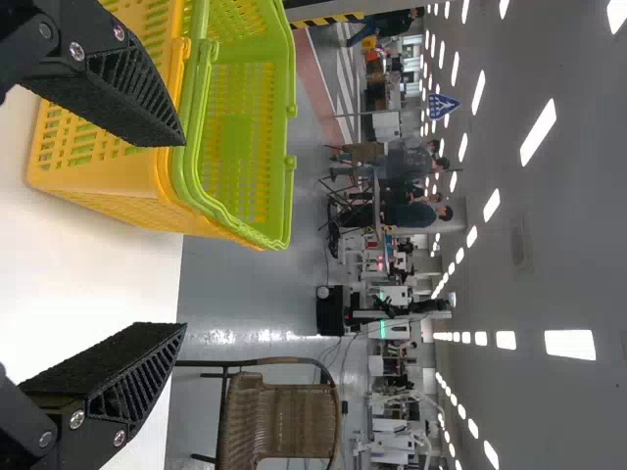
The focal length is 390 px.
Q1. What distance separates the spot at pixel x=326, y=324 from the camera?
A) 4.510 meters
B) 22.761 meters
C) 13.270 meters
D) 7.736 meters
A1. A)

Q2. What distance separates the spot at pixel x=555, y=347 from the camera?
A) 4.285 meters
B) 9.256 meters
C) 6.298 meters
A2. A)

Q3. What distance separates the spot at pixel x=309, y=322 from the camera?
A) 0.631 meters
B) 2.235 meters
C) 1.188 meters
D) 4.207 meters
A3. D)

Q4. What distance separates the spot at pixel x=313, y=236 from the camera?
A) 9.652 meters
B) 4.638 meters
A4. B)

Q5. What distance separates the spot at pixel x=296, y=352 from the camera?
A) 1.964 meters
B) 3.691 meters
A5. B)

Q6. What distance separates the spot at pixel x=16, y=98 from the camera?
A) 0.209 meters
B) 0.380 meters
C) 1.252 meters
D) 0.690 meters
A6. B)

